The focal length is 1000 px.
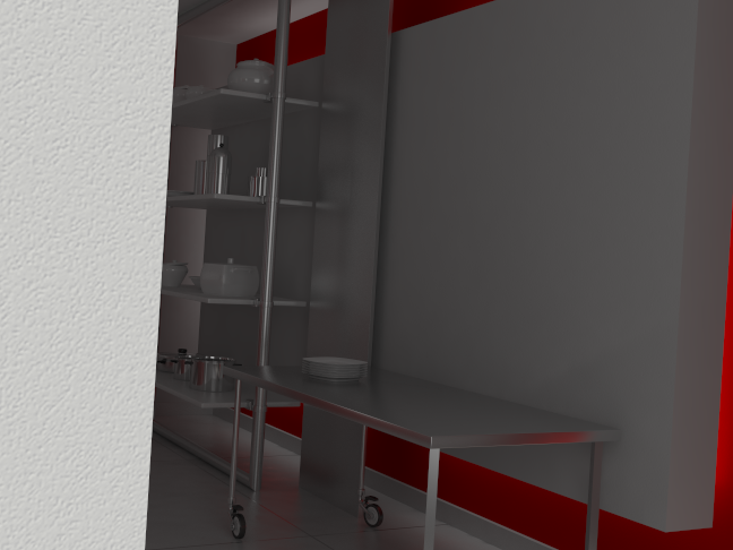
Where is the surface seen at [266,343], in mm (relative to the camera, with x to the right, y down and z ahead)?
(-487, 332, 4866)

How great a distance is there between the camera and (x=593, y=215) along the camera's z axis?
3.40 m

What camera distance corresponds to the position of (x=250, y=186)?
16.6 ft

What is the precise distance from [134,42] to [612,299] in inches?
107

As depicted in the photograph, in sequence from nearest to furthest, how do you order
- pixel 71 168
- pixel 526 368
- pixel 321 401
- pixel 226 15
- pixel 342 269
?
pixel 71 168
pixel 321 401
pixel 526 368
pixel 342 269
pixel 226 15

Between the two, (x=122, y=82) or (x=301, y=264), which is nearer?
(x=122, y=82)

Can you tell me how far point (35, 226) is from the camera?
2.45ft

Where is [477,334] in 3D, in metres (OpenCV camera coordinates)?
(0.43, 0.23, 3.92)

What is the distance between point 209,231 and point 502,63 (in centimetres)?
305

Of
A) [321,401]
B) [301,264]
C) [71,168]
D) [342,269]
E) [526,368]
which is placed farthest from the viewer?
[301,264]

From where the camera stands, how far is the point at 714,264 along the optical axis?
3.13m

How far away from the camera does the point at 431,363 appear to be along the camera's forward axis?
4.19m

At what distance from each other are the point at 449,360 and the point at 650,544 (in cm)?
103

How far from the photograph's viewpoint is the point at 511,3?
12.6 feet

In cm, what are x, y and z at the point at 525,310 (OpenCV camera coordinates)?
(58, 13, 368)

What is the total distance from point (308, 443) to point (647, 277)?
2286mm

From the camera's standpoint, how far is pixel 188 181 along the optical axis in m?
6.85

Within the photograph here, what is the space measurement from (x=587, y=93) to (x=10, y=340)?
2969 mm

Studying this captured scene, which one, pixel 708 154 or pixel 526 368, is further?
pixel 526 368

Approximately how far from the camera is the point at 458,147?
4.09m

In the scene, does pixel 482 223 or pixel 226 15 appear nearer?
pixel 482 223

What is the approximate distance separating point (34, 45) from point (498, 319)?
319cm

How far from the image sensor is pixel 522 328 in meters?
3.70
